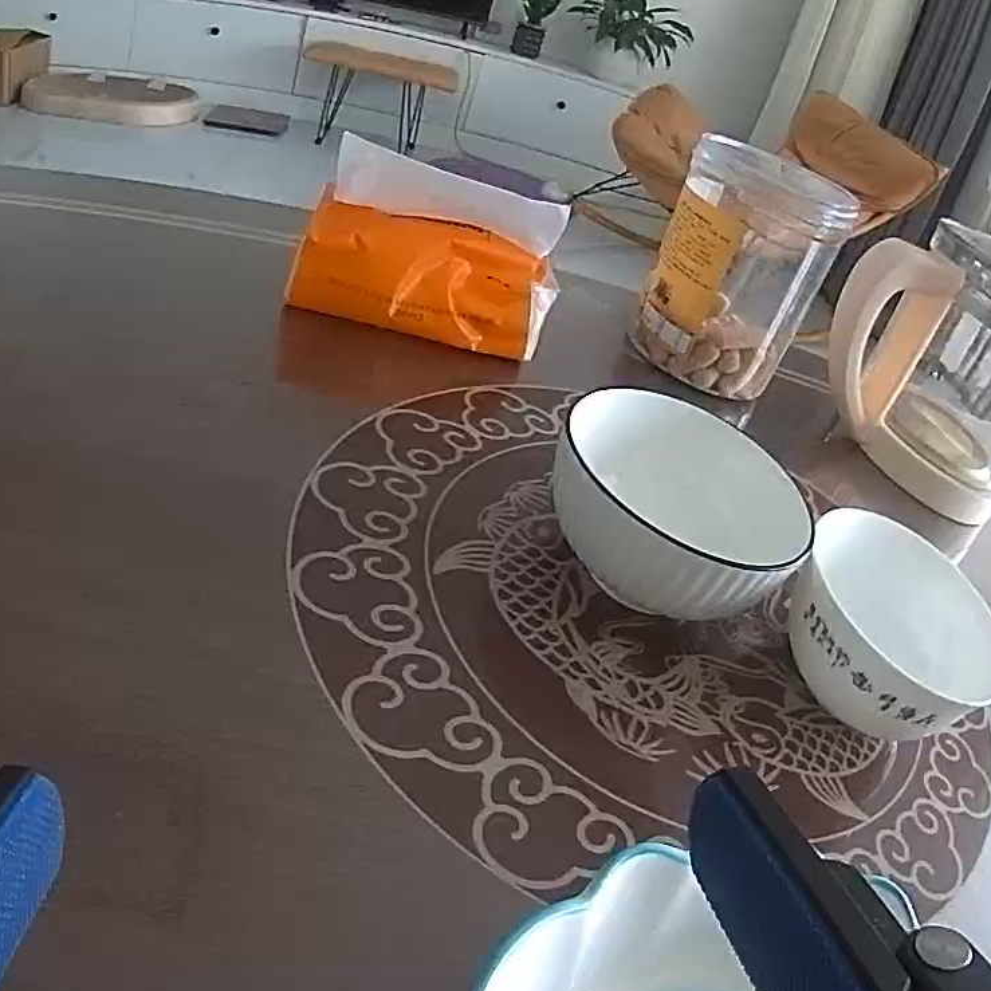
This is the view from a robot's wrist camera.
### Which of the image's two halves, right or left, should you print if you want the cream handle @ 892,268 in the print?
right

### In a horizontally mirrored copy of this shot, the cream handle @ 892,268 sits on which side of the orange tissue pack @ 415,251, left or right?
left

